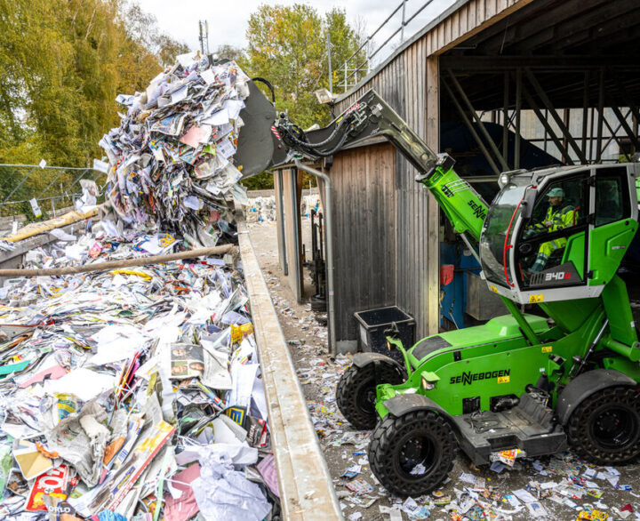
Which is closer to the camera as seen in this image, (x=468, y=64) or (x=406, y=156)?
(x=406, y=156)

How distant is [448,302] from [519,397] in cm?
293

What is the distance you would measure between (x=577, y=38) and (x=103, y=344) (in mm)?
6772

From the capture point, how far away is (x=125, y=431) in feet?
8.91

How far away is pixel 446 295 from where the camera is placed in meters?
6.91

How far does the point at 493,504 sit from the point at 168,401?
263 cm

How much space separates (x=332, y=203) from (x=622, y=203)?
395cm

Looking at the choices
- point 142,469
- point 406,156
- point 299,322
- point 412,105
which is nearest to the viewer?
point 142,469

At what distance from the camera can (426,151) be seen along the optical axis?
14.2 feet

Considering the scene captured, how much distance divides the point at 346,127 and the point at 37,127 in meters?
16.1

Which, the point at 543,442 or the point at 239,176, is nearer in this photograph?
the point at 543,442

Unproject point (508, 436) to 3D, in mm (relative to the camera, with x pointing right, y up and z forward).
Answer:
(1522, -1429, 3662)

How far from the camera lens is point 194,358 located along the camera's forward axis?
11.3ft

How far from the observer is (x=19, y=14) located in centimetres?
1373

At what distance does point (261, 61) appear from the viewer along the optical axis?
3120 centimetres

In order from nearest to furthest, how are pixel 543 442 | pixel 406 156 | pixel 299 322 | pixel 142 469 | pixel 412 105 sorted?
pixel 142 469
pixel 543 442
pixel 406 156
pixel 412 105
pixel 299 322

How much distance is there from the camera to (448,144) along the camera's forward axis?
27.8ft

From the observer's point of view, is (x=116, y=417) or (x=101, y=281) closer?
(x=116, y=417)

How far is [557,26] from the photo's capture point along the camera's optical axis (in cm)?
569

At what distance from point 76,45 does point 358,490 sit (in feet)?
69.4

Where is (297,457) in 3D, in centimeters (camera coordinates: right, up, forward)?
(-10, -84, 194)

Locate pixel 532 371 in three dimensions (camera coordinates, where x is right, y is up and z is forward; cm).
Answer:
(191, -99, 407)

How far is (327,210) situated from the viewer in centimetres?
678
